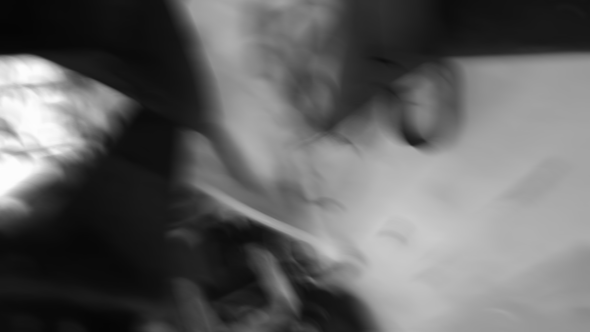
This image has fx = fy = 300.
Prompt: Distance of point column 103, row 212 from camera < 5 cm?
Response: no

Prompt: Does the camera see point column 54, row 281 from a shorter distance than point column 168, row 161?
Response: yes

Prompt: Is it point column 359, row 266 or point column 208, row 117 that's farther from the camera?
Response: point column 359, row 266

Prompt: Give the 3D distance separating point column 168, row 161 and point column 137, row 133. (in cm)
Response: 1.3 cm

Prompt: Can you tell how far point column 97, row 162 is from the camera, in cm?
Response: 9.4 cm

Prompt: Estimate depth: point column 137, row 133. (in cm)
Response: 9.9 cm

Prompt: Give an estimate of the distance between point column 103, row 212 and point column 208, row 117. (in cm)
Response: 4.6 cm

